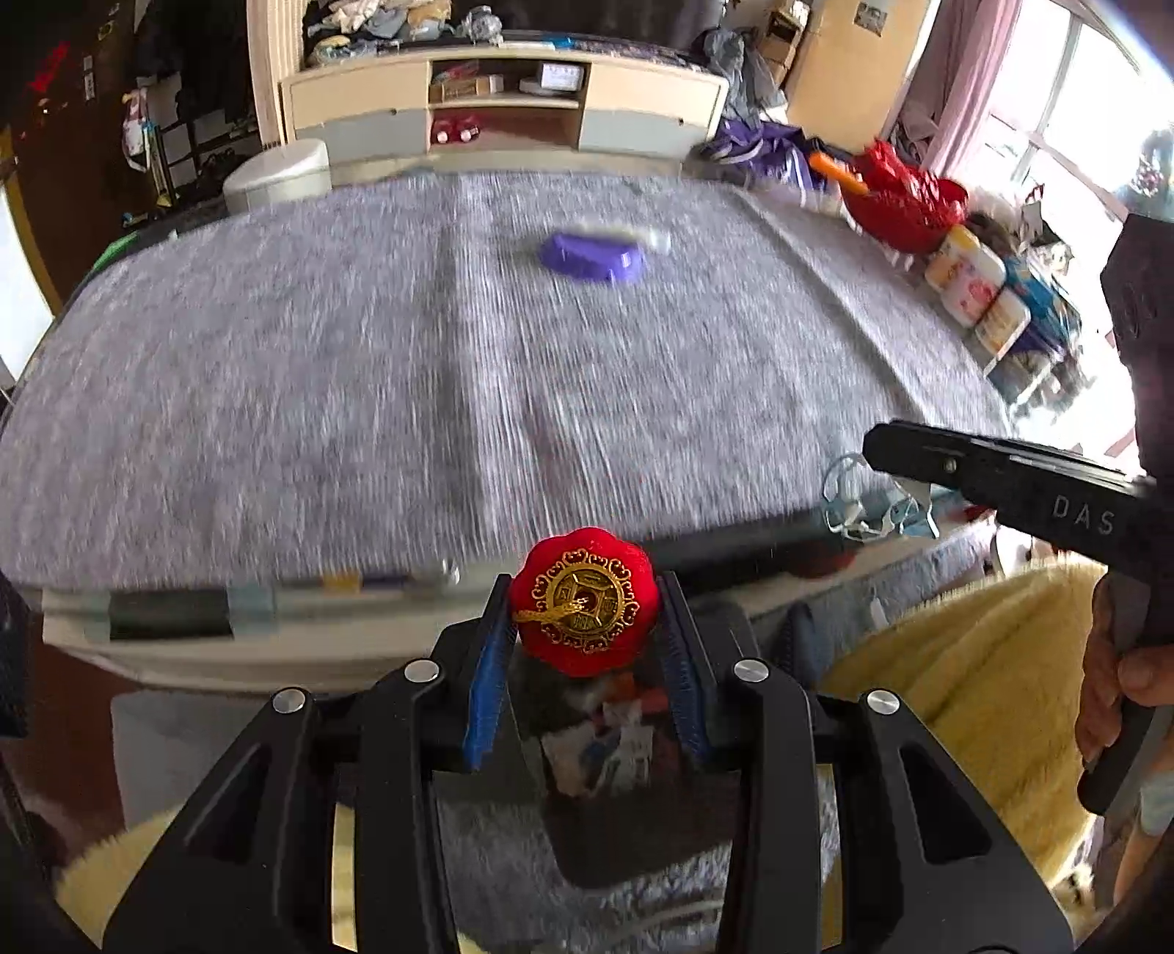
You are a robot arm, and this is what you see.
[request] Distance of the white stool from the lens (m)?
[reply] 0.766 m.
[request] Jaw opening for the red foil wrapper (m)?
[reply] 0.034 m.
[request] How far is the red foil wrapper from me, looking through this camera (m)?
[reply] 0.102 m.
